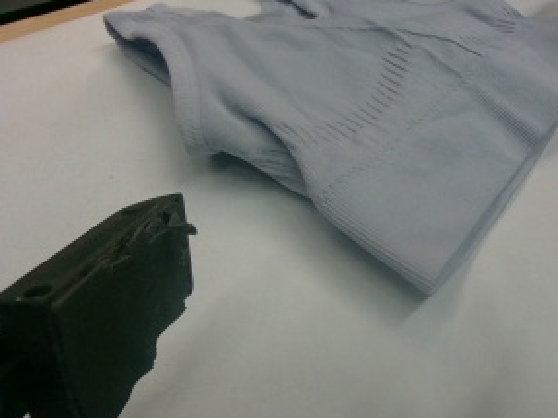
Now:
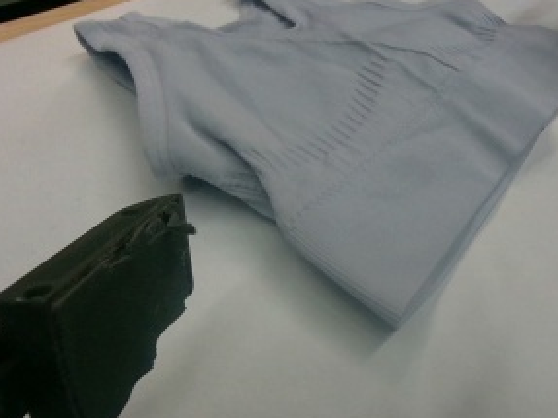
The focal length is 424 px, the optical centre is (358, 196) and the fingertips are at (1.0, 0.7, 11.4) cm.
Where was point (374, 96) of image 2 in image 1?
[399, 79]
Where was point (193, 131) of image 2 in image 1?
[225, 109]
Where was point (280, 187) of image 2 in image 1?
[312, 160]
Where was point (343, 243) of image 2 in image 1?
[374, 215]
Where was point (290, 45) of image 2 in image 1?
[316, 32]
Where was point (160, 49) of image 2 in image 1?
[191, 34]
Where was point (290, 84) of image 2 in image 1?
[317, 68]
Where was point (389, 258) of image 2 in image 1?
[419, 230]
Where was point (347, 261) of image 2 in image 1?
[378, 231]
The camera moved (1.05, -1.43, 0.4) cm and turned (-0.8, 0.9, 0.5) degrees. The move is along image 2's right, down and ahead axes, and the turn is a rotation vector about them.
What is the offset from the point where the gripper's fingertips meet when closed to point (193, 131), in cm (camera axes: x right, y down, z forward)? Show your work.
Same point in image 1: (225, 109)
Lens distortion: small
With the camera's turn undone = (225, 109) rotated by (0.8, -0.9, -0.5) degrees = (216, 104)
Shift in y = 104 − 131 = -27 px
Pixels from centre = 104 − 196 = -92 px
Depth = (focal length × move down − pixels from centre × move ahead) / shift = (424 × (-1.43) − (-92) × 0.4) / (-27) = (-606.32 − (-36.8)) / (-27) = -569.52 / (-27) = 21.1 cm
Right of the camera = (x − centre x) × depth / focal length = (193 − 358) × 21.1 / 424 = -8.2 cm
Down from the camera = (y − centre y) × depth / focal length = (131 − 196) × 21.1 / 424 = -3.2 cm
Offset = (right, down, depth) − fingertips = (-8.2, -3.2, 21.1) − (1.0, 0.7, 11.4) = (-9.2, -3.9, 9.7) cm
Between the fingers? no
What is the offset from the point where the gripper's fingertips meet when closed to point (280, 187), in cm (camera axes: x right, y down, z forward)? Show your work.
Same point in image 1: (312, 160)
Lens distortion: small
With the camera's turn undone = (312, 160) rotated by (0.8, -0.9, -0.5) degrees = (305, 154)
Shift in y = 154 − 187 = -33 px
Pixels from centre = 154 − 196 = -42 px
Depth = (focal length × move down − pixels from centre × move ahead) / shift = (424 × (-1.43) − (-42) × 0.4) / (-33) = (-606.32 − (-16.8)) / (-33) = -589.52 / (-33) = 17.9 cm
Right of the camera = (x − centre x) × depth / focal length = (280 − 358) × 17.9 / 424 = -3.3 cm
Down from the camera = (y − centre y) × depth / focal length = (187 − 196) × 17.9 / 424 = -0.4 cm
Offset = (right, down, depth) − fingertips = (-3.3, -0.4, 17.9) − (1.0, 0.7, 11.4) = (-4.3, -1.1, 6.5) cm
Between the fingers? no
